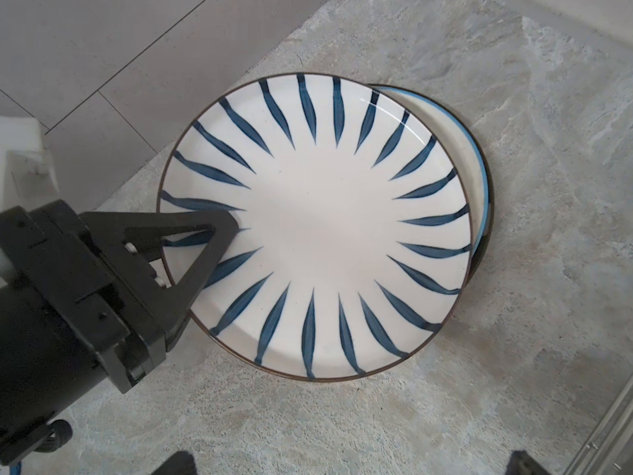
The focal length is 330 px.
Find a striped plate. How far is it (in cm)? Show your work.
Location: (321, 223)
Opposite edges: (292, 378), (350, 79)
Apparent size = sqrt((350 - 292)^2 + (378 - 79)^2) = 305 px
Actual size ≈ 20.6 cm
Depth = focal length * actual size / apparent size = 330 * 20.6 / 305 = 22.3 cm
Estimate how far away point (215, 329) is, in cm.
20.7
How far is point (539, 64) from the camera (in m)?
0.311
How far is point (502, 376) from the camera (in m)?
0.237
